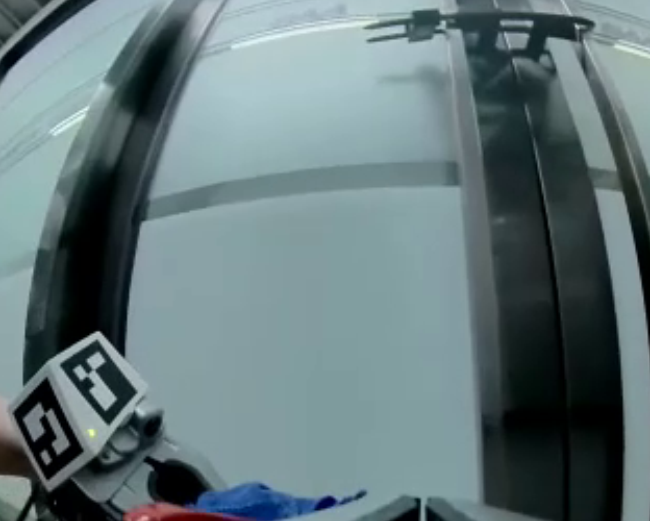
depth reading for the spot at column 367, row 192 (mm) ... 507
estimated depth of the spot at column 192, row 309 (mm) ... 526
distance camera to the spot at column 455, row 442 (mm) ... 334
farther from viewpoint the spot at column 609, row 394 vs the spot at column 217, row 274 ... spot at column 217, row 274
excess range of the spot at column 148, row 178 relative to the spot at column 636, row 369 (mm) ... 392
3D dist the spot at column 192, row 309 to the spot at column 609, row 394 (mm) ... 653
